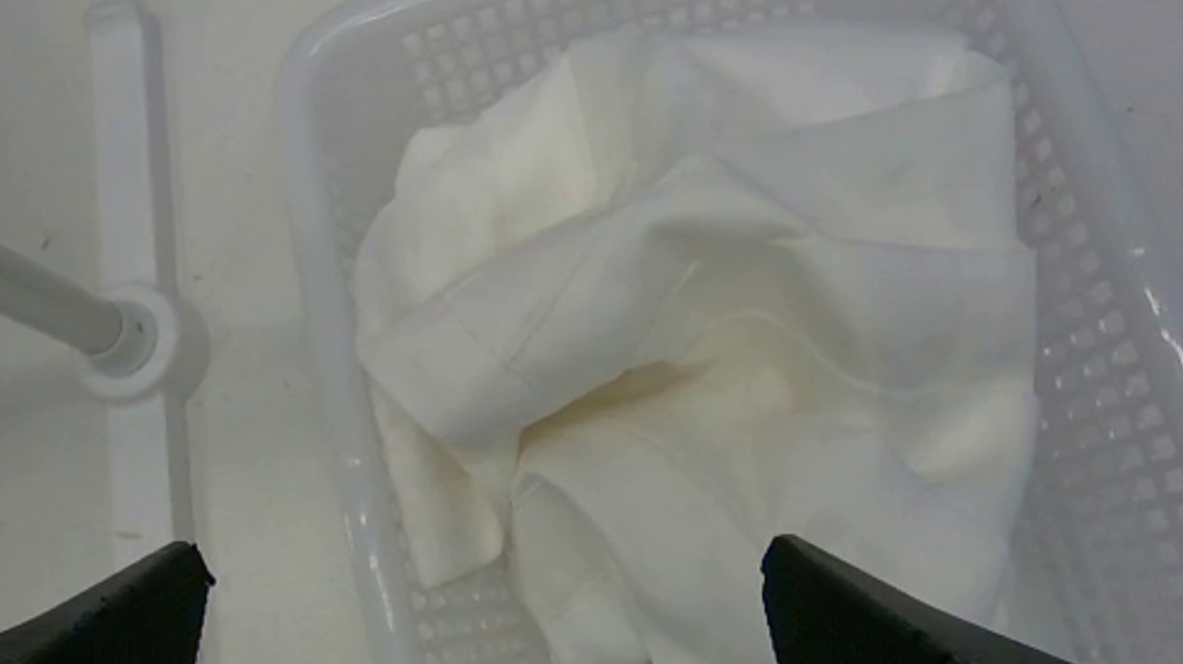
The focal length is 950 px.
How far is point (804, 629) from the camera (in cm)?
13.0
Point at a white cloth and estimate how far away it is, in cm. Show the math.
Location: (696, 306)
Endpoints: (386, 446), (1034, 416)
Apparent size = √((1034 - 386)² + (446 - 416)²) = 649 px
Physical size ≈ 20.0 cm
Distance from the camera = focal length × physical size / apparent size = 950 × 20.0 / 649 = 29.3 cm
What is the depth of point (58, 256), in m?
0.468
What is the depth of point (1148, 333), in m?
0.283
